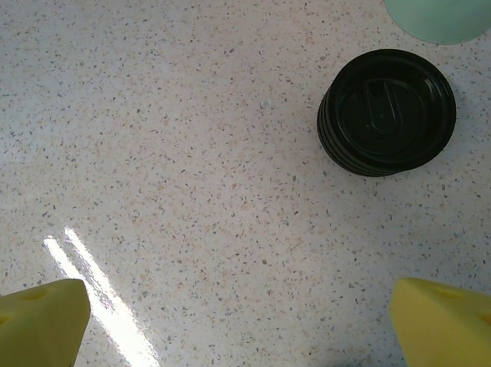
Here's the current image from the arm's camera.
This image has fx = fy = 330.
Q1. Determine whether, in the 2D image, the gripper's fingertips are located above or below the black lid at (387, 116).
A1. Below.

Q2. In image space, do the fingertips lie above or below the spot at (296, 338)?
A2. Above.

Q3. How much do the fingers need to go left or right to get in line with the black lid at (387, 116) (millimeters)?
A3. Right by 113mm.

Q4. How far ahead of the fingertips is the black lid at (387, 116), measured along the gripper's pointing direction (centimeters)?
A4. 17cm.

